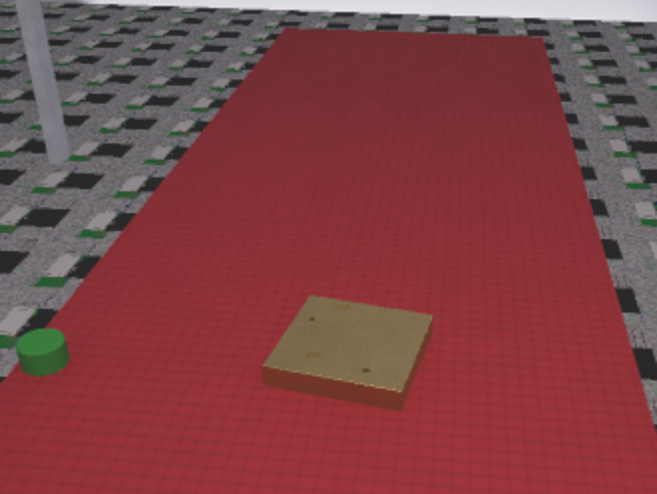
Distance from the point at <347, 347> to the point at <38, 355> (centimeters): 26.8
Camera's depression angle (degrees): 28
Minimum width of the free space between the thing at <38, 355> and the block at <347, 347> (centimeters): 18.2
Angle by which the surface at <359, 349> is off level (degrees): 0
